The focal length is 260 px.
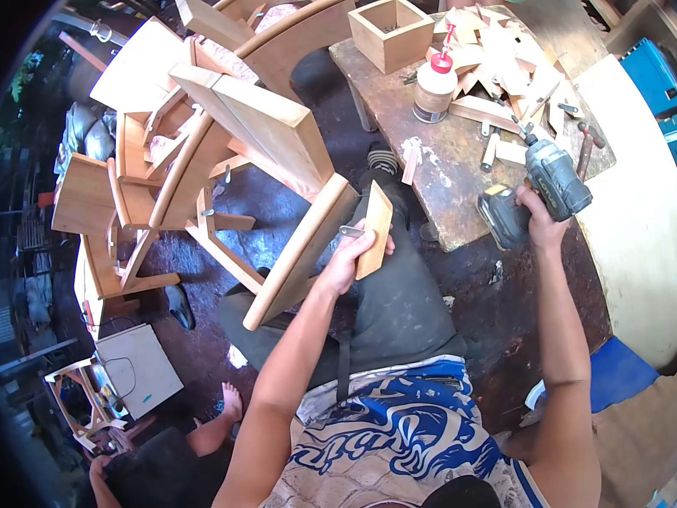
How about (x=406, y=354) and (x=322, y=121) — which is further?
(x=322, y=121)

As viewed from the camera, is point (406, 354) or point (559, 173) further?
point (406, 354)

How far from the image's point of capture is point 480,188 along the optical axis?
467 mm

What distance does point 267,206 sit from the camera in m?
1.158

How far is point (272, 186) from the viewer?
1.139 metres

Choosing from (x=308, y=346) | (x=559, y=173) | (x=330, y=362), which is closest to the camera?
(x=559, y=173)

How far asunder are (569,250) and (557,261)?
948 mm

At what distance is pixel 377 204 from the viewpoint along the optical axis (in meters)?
0.358

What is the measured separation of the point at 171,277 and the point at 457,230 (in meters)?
1.428

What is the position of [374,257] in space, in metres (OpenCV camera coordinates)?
(0.056, 0.005, 0.399)

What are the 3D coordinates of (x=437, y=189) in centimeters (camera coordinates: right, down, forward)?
(19.7, -13.2, 48.8)

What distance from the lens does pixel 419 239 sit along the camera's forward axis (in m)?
0.991

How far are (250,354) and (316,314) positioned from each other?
0.281m

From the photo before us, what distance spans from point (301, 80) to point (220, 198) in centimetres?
75.0

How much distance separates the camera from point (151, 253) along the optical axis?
4.757 feet

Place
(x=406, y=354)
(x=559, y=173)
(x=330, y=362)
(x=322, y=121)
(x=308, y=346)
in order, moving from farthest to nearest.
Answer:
(x=322, y=121), (x=330, y=362), (x=406, y=354), (x=308, y=346), (x=559, y=173)

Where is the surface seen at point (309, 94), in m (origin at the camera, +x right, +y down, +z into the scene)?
(-0.160, -0.786, 1.107)

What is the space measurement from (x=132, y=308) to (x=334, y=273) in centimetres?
196.9

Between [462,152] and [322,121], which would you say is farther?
[322,121]

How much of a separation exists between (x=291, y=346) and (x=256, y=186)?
3.138ft

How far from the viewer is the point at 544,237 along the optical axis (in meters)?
0.270

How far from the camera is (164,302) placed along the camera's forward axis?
54.90 inches

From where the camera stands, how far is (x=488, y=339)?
961 millimetres
